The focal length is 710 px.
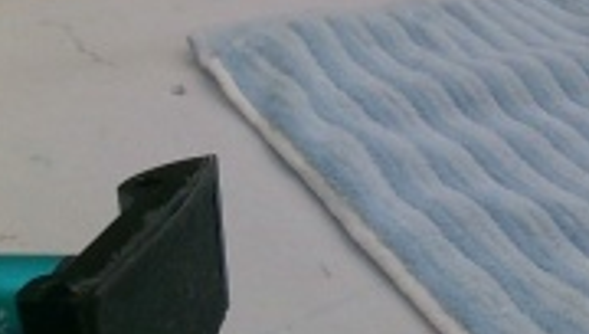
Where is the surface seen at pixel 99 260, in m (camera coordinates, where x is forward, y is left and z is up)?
(0.072, 0.018, -0.009)

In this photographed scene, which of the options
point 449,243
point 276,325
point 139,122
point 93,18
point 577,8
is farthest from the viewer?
point 577,8

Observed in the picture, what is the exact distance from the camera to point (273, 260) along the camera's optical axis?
210 mm

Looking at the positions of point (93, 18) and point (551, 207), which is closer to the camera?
point (551, 207)

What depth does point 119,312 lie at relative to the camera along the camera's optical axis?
7.0 cm

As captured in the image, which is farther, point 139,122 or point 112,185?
point 139,122

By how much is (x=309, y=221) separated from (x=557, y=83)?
0.515ft

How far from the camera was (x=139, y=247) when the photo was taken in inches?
2.93

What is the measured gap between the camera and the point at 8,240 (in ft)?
0.68

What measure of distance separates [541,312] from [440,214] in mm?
48

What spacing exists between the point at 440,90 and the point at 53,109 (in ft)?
0.48

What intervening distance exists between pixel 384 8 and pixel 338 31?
39 millimetres

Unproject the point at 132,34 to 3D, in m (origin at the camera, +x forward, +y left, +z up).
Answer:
(0.305, 0.064, 0.054)

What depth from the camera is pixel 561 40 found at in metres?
0.35

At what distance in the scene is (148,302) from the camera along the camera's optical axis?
0.07 metres

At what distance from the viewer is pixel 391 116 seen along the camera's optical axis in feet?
0.91

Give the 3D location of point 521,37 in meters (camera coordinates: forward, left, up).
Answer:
(0.348, -0.116, 0.066)

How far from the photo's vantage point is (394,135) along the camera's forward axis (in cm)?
26.6

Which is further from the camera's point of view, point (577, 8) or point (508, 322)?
point (577, 8)

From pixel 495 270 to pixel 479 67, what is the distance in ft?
0.42

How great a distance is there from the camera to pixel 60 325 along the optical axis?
0.07m

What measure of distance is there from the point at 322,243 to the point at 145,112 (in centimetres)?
8.5

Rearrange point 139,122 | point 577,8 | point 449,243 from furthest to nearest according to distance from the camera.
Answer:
point 577,8 → point 139,122 → point 449,243
